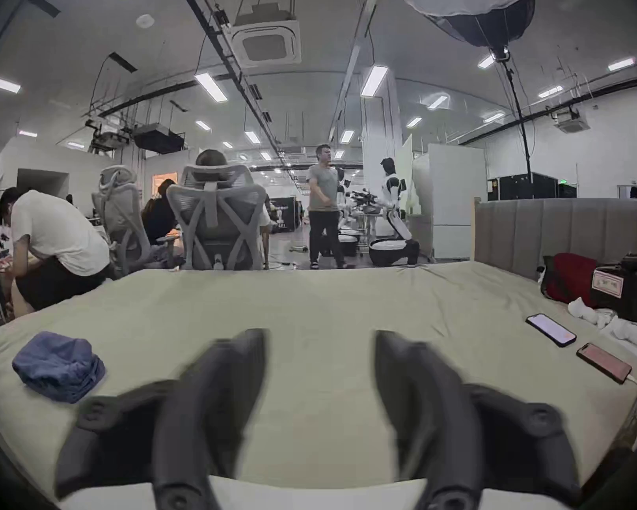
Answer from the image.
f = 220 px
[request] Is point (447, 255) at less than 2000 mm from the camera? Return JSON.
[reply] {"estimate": false}
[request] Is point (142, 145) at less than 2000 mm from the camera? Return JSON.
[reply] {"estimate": false}
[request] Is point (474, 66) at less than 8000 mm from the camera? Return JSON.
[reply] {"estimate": true}
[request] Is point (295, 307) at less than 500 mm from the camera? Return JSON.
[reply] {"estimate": false}
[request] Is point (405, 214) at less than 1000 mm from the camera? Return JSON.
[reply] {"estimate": false}
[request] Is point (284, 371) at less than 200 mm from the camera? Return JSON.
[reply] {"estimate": false}
